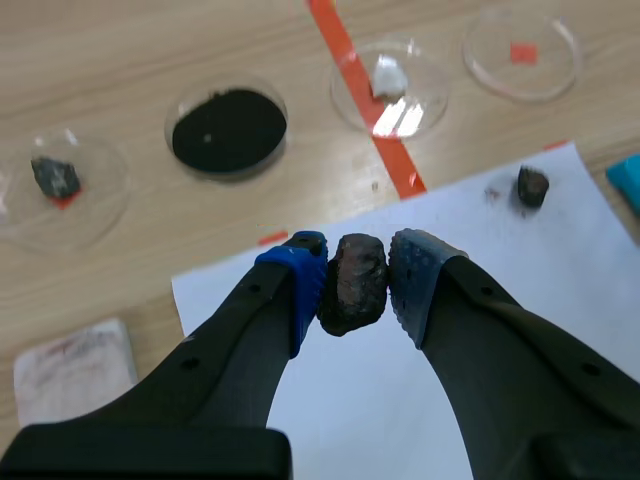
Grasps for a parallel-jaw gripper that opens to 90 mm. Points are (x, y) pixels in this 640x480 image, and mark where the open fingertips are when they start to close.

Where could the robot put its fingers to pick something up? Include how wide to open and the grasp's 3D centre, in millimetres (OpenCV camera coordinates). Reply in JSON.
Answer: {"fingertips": [[496, 190], [554, 190]], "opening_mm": 40, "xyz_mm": [137, -38, 266]}

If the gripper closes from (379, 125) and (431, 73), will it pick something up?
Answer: No

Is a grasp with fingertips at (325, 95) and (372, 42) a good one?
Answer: No

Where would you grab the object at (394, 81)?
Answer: [[358, 77], [420, 88]]

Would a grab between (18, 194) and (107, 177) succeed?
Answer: Yes

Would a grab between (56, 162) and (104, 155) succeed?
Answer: No

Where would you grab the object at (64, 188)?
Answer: [[37, 210], [88, 161]]

